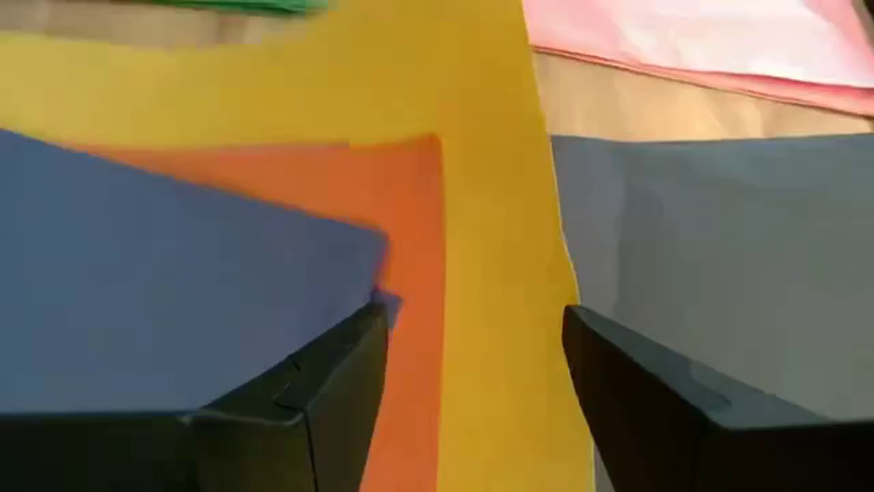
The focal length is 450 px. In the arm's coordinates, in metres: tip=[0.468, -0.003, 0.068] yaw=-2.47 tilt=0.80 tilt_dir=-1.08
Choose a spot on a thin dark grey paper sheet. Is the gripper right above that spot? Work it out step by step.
Thin dark grey paper sheet: at (174, 280)
Going straight down, the gripper lands at: (433, 367)
Error right in the image ≈ -0.098 m
Error up in the image ≈ 0.028 m
Image right, in the arm's axes = (cos(yaw), sin(yaw)) = (cos(-2.47), sin(-2.47)) = (-0.783, -0.622)
Image up, in the arm's axes = (-sin(yaw), cos(yaw)) = (0.622, -0.783)
Move = error right · image right + error up · image up = -0.098 · (-0.783, -0.622) + 0.028 · (0.622, -0.783) = (0.094, 0.039) m
New position = tip + move = (0.468, -0.003) + (0.094, 0.039) = (0.562, 0.036) m
Length of the move = √(0.094² + 0.039²) = 0.102 m
Lined up (within 0.02 m)? 0.102 ≥ 0.02, so no
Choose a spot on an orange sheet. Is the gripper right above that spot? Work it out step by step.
Orange sheet: at (365, 185)
Going straight down, the gripper lands at: (433, 367)
Error right in the image ≈ -0.031 m
Error up in the image ≈ 0.076 m
Image right, in the arm's axes = (cos(yaw), sin(yaw)) = (cos(-2.47), sin(-2.47)) = (-0.783, -0.622)
Image up, in the arm's axes = (-sin(yaw), cos(yaw)) = (0.622, -0.783)
Move = error right · image right + error up · image up = -0.031 · (-0.783, -0.622) + 0.076 · (0.622, -0.783) = (0.072, -0.040) m
New position = tip + move = (0.468, -0.003) + (0.072, -0.040) = (0.540, -0.043) m
Length of the move = √(0.072² + (-0.040)²) = 0.082 m
Lined up (within 0.02 m)? 0.082 ≥ 0.02, so no
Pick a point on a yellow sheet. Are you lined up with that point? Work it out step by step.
Yellow sheet: at (402, 67)
Going straight down, the gripper lands at: (433, 367)
Error right in the image ≈ -0.018 m
Error up in the image ≈ 0.142 m
Image right, in the arm's axes = (cos(yaw), sin(yaw)) = (cos(-2.47), sin(-2.47)) = (-0.783, -0.622)
Image up, in the arm's axes = (-sin(yaw), cos(yaw)) = (0.622, -0.783)
Move = error right · image right + error up · image up = -0.018 · (-0.783, -0.622) + 0.142 · (0.622, -0.783) = (0.102, -0.100) m
New position = tip + move = (0.468, -0.003) + (0.102, -0.100) = (0.570, -0.103) m
Length of the move = √(0.102² + (-0.100)²) = 0.143 m
Lined up (within 0.02 m)? 0.143 ≥ 0.02, so no
